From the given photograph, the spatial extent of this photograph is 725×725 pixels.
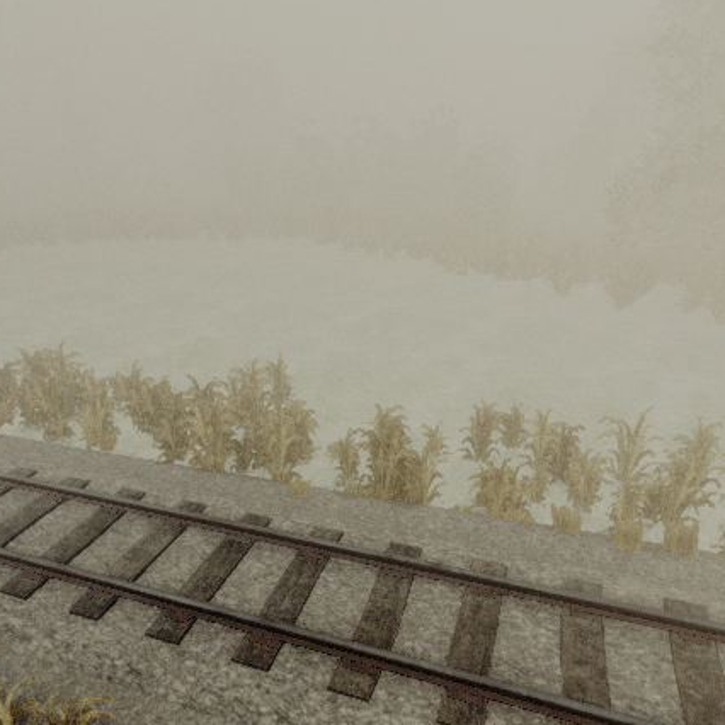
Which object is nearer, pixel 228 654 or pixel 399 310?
pixel 228 654

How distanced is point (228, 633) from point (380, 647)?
190 cm

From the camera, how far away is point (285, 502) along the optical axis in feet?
30.4

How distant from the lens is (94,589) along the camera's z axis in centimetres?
723

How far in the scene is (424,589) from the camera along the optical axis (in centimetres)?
714

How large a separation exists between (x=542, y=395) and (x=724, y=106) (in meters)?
13.7

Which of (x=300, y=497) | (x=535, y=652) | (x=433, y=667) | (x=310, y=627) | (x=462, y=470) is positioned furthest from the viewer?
(x=462, y=470)

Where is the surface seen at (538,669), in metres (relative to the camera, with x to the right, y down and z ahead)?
(2.00, 3.51, 5.98)

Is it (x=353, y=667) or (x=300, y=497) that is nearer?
(x=353, y=667)

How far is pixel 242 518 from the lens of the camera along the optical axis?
8.58m

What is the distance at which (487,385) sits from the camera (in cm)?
1566

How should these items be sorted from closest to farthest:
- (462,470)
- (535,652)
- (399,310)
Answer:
(535,652)
(462,470)
(399,310)

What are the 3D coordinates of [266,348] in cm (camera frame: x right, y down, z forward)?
(-341, -45, 1933)

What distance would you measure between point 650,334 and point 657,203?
8901mm

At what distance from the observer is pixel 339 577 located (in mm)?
7388

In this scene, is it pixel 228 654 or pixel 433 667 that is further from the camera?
pixel 228 654

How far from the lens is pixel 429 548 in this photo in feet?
25.8

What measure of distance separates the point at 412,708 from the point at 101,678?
368cm

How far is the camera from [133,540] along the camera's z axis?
8.24 m
